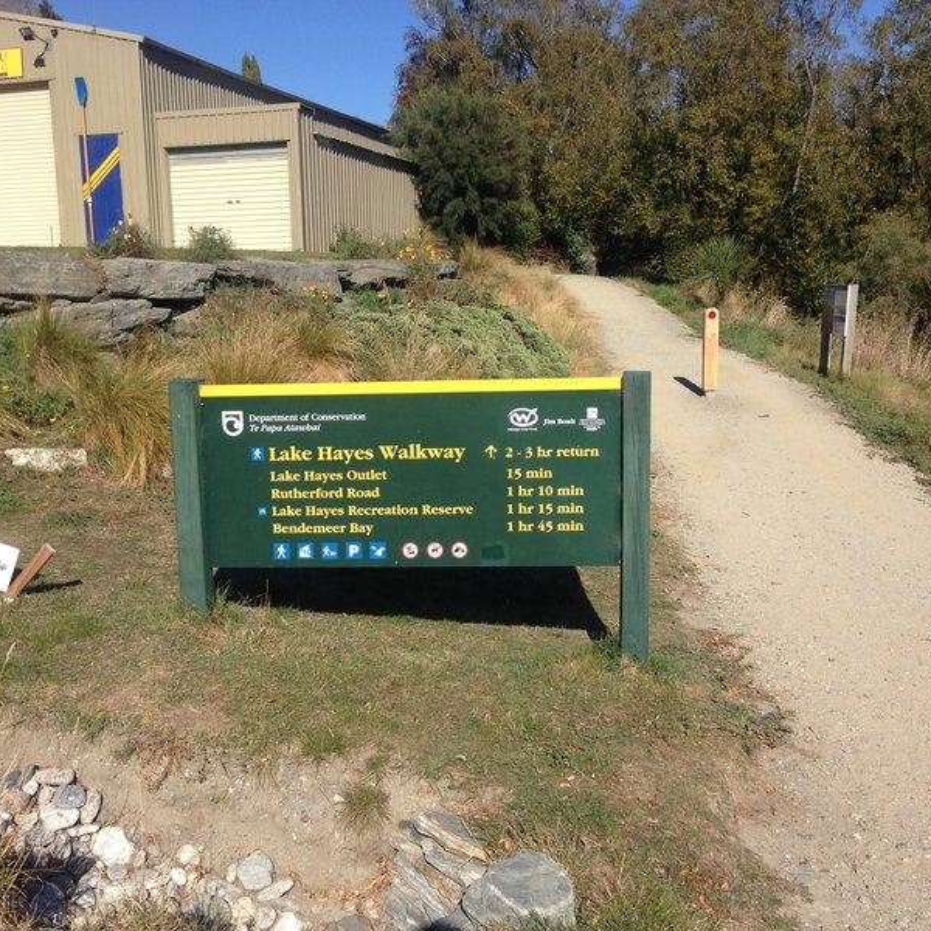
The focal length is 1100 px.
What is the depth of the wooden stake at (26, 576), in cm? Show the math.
Edges: (52, 546), (5, 600)
Physical span: about 37.8 cm
Span in pixels = sqrt((52 - 5)^2 + (600 - 546)^2) = 72 px
Depth = focal length * physical span / span in pixels = 1100 * 37.8 / 72 = 577.5 cm
